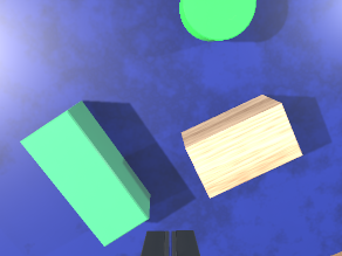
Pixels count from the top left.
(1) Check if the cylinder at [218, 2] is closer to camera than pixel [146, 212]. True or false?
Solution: true
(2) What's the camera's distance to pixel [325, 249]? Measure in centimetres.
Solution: Its depth is about 33.9 cm.
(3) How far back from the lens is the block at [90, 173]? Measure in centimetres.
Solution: Its depth is about 26.0 cm.
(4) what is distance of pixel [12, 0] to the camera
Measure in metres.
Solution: About 0.274 m from the camera.
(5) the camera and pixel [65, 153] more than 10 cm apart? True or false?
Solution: true
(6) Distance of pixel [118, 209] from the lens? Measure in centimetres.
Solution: Somewhere near 26.8 cm.
